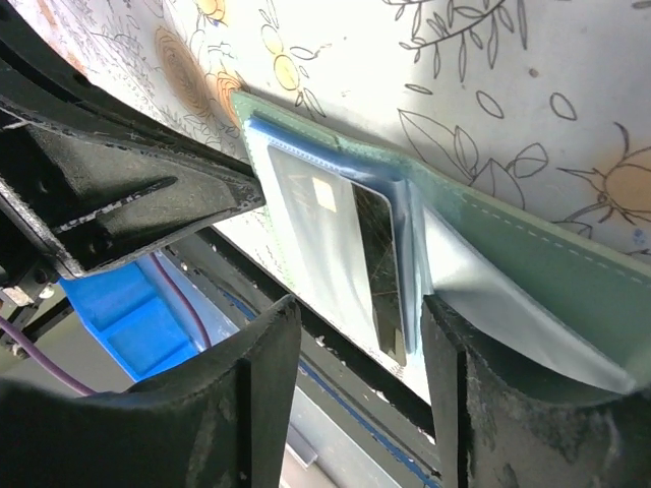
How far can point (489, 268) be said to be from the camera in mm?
112

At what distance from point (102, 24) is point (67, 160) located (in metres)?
0.106

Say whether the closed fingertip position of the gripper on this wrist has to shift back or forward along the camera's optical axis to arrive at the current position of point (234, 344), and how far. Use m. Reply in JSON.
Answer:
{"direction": "back", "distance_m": 0.046}

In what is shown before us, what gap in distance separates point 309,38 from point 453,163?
0.173ft

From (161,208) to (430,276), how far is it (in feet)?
0.381

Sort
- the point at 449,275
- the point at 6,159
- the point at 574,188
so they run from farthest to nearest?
1. the point at 6,159
2. the point at 449,275
3. the point at 574,188

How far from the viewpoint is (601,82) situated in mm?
70

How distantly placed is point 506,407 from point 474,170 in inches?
2.35

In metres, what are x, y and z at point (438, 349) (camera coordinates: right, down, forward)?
(0.030, 0.028, 0.114)

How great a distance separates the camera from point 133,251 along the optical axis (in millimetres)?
191

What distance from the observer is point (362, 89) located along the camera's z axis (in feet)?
0.382

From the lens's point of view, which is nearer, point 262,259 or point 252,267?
point 262,259

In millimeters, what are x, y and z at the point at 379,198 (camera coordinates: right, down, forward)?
(16, -13, 124)

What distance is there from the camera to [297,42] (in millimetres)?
126

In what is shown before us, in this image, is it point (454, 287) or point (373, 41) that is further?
point (454, 287)

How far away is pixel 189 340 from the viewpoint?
0.860 metres

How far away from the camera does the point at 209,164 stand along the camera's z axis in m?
0.179

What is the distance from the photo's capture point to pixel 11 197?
0.164m

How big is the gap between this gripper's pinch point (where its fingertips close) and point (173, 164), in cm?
9.1

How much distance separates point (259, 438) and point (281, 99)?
10.5cm

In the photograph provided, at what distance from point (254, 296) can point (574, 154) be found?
0.268m

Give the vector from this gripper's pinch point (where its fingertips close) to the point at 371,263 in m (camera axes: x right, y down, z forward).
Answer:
(0.004, -0.013, 0.001)

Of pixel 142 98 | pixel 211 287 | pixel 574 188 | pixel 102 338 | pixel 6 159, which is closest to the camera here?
pixel 574 188

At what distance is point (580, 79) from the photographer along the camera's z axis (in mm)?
73

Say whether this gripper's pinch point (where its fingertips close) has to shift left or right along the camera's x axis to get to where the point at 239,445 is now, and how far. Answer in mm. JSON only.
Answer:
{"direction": "left", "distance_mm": 27}

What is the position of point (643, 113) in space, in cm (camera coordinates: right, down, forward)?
(5.2, -2.2, 6.8)

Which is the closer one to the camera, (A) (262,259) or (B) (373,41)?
(B) (373,41)
